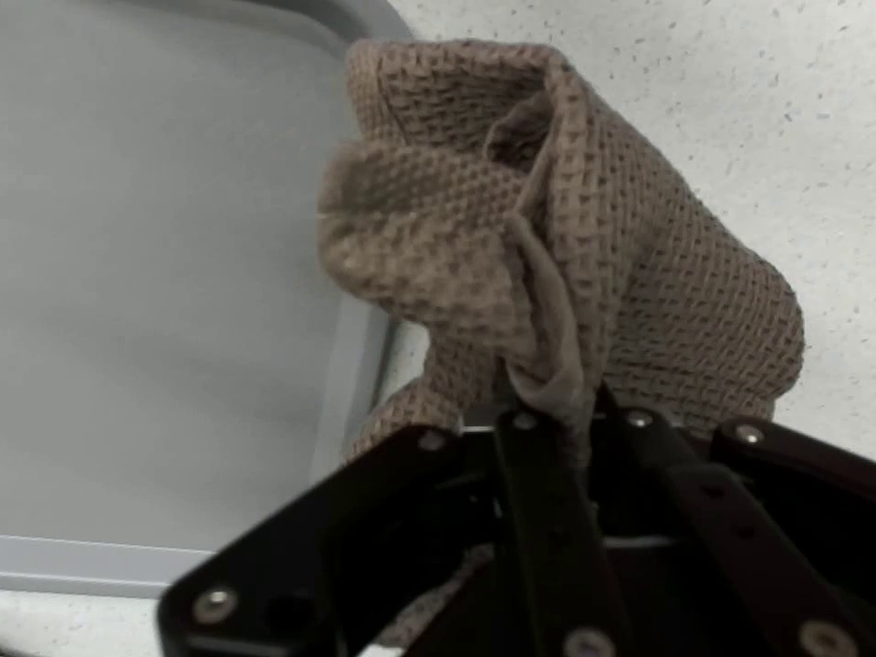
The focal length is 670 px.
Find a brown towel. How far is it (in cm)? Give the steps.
Location: (516, 224)
Edge pixels: (553, 416), (572, 68)
Apparent size = sqrt((572 - 553)^2 + (416 - 68)^2) = 349 px
Physical size: about 6.8 cm
Distance from the camera = focal length * physical size / apparent size = 670 * 6.8 / 349 = 13.1 cm
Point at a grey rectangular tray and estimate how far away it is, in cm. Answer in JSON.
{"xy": [107, 349], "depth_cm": 28.9}
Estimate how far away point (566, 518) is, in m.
0.09
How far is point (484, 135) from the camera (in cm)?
15.2
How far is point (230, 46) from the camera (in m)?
0.24
